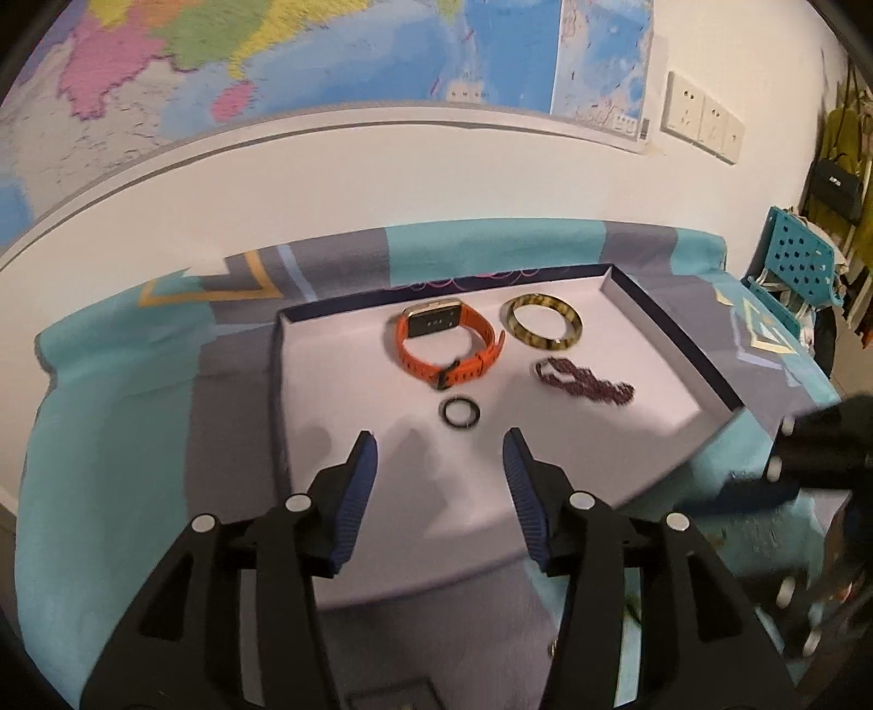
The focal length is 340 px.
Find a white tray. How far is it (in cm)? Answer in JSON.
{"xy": [441, 519], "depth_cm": 15.0}
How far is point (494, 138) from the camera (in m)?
0.254
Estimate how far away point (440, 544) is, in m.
0.140
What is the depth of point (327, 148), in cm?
21.9
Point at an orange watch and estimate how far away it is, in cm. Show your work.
Position in the image: (437, 317)
Opposite edges: (401, 315), (487, 370)
Size in pixels = √((487 − 401)² + (370 − 315)²) = 102 px
Physical size ≈ 6.7 cm
Distance = focal length × physical size / size in pixels = 340 × 6.7 / 102 = 22.3 cm
